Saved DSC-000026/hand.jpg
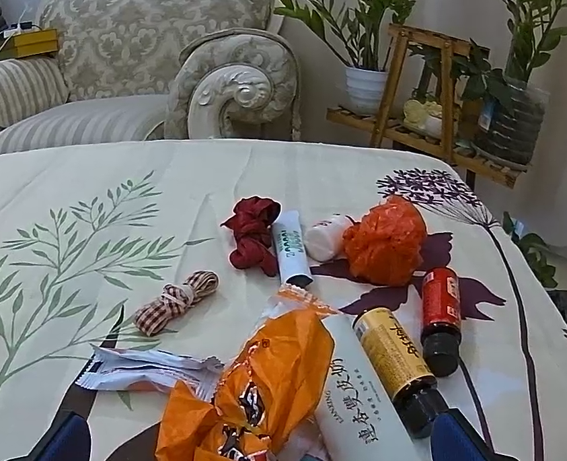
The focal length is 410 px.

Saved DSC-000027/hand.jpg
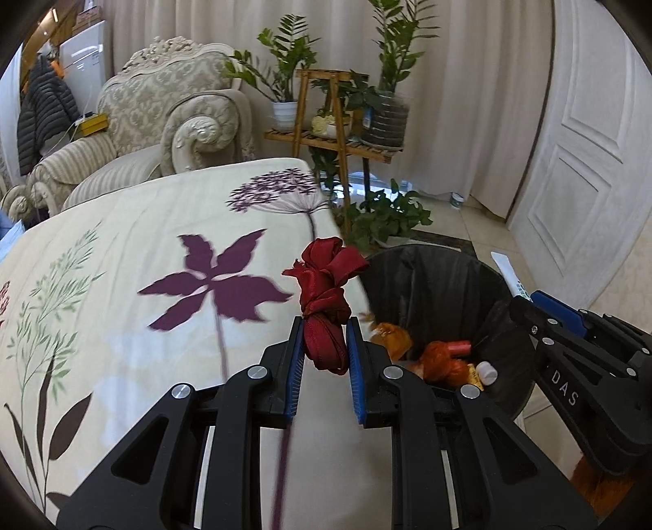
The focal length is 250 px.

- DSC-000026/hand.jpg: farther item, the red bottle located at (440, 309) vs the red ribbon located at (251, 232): The red ribbon
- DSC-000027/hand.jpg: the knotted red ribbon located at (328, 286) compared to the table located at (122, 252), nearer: The knotted red ribbon
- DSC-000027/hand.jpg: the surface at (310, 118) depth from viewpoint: 91.0 cm
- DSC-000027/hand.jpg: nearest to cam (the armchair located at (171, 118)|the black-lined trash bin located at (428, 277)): The black-lined trash bin
